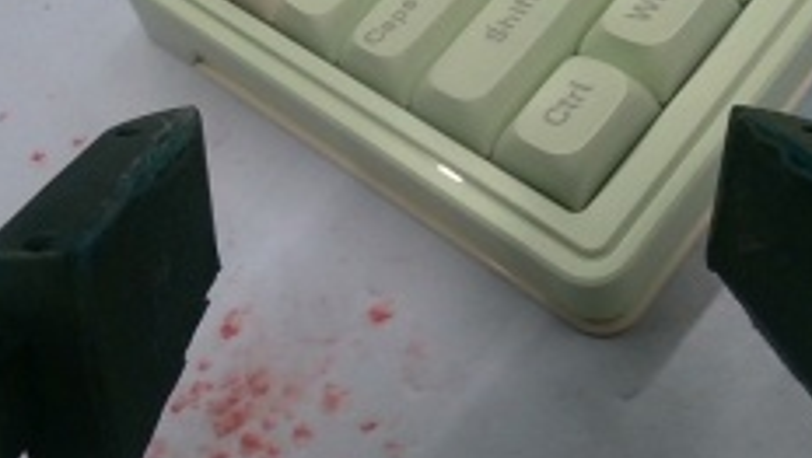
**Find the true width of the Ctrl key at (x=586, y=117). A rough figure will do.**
Just about 2 centimetres.

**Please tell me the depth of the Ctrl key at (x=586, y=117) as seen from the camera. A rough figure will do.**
About 12 centimetres from the camera.

